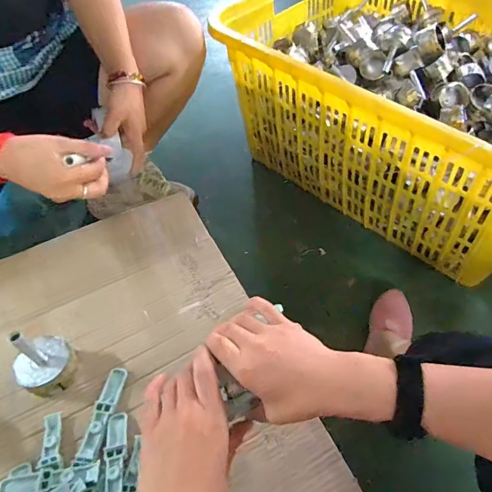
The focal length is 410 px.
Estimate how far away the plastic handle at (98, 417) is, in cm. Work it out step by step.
Opposite edges: (120, 368), (83, 465)
Physical size: about 12.1 cm
Size in the image = sqrt((120 - 83)^2 + (465 - 368)^2) = 104 px
Distance = focal length * physical size / size in the image = 410 * 12.1 / 104 = 47.7 cm
